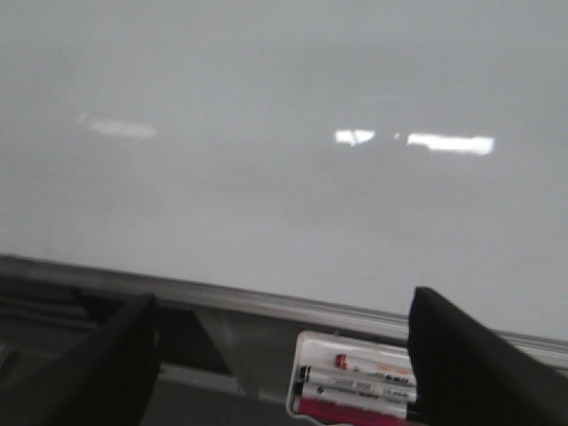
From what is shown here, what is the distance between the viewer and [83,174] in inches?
13.45

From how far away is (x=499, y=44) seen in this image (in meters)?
0.255

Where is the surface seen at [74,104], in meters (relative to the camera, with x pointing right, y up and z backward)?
(-0.159, 0.074, -0.327)

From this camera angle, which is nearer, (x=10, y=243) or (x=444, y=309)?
(x=444, y=309)

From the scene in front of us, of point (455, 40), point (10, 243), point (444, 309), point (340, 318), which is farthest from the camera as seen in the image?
point (10, 243)

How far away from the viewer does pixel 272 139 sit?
30.0cm

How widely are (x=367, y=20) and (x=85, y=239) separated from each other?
0.892 ft

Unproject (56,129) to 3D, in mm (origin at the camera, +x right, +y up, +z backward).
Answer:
(-177, 57, -336)

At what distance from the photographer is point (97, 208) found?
13.67 inches

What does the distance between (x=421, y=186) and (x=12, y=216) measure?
0.329 meters

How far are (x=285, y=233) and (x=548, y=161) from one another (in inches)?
6.87

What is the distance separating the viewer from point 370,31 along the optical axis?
0.880ft

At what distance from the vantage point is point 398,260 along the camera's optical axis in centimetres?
30.4

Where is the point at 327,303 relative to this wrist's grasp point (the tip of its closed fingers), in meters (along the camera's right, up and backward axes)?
(0.029, -0.043, -0.209)

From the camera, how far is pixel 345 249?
31.1 centimetres

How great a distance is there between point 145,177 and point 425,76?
8.27 inches

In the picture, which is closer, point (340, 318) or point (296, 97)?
point (296, 97)

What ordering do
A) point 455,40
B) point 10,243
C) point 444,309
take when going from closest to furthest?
point 444,309, point 455,40, point 10,243

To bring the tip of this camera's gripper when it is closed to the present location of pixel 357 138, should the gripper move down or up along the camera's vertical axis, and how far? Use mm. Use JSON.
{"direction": "up", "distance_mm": 75}

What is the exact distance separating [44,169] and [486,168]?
326mm

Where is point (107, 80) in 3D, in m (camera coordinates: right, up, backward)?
(-0.130, 0.089, -0.315)

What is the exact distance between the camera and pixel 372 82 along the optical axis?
0.905 feet

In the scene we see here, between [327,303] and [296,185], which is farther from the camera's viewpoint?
[327,303]

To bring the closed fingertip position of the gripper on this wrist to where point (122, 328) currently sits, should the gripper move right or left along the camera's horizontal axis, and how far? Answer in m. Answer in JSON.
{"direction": "left", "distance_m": 0.036}

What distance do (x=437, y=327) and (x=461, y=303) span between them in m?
0.226

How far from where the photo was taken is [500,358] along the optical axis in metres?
0.081

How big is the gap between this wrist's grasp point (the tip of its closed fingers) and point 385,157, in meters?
0.191
